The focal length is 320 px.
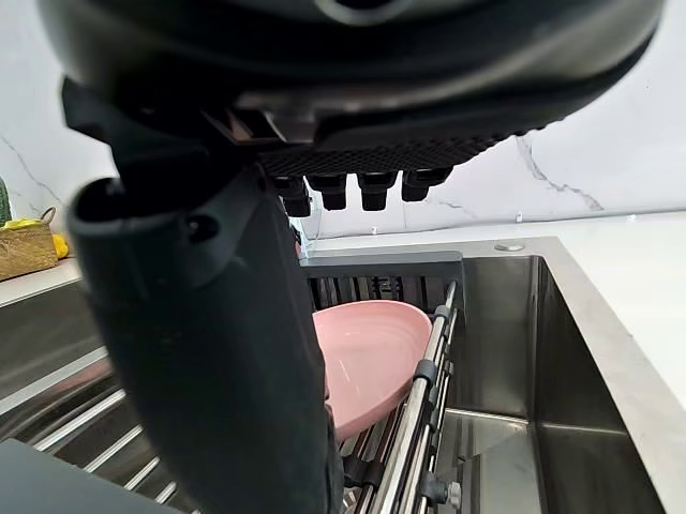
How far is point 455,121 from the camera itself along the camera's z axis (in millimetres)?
64

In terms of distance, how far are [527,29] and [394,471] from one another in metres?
0.16

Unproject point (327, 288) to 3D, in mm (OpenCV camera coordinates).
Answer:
(-28, 34, 419)

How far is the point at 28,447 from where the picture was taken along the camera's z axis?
176mm

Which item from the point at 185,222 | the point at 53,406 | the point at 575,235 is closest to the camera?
the point at 185,222

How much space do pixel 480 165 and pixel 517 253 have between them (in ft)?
0.60

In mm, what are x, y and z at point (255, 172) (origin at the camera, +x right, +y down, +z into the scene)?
(-17, -17, 61)

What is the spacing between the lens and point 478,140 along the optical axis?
0.238 ft

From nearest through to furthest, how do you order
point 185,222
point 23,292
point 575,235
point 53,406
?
1. point 185,222
2. point 53,406
3. point 575,235
4. point 23,292

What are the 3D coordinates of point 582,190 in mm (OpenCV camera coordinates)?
(301, -93, 419)

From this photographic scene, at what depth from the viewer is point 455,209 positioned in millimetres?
482

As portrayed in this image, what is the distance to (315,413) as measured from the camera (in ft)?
0.23

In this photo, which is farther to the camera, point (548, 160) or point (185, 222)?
point (548, 160)

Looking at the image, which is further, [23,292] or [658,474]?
[23,292]

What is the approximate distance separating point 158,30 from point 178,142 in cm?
1.5

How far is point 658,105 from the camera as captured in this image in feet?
1.20

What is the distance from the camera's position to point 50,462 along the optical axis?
161mm

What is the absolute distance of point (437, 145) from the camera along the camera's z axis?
74 millimetres

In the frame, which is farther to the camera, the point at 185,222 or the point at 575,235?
the point at 575,235

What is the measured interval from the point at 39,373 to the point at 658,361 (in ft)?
2.57

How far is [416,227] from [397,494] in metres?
0.41

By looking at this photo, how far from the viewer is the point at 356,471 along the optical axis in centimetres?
15.0

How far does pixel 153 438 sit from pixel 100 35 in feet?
0.21
